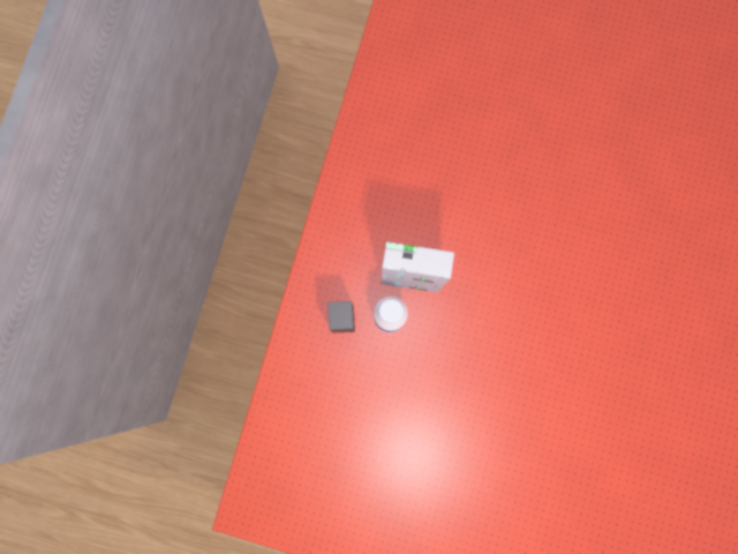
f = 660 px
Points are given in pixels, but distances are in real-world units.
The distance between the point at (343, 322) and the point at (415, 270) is 13.3 cm.
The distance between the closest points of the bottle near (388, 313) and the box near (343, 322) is 2.8 cm.
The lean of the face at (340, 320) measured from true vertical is 90 deg.
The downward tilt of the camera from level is 82 deg.
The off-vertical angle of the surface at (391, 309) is 90 deg.
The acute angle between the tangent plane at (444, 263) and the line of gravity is 90 deg.
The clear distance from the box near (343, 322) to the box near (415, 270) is 5.2 cm.
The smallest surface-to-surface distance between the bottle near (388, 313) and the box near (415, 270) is 2.3 cm.
